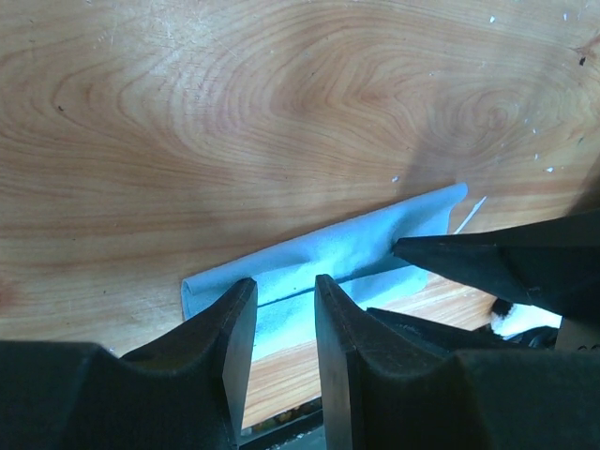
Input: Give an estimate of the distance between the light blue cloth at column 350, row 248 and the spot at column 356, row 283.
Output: 2.3 centimetres.
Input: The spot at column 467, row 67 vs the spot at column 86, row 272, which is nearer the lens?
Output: The spot at column 86, row 272.
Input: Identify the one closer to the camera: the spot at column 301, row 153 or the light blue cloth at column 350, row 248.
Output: The spot at column 301, row 153.
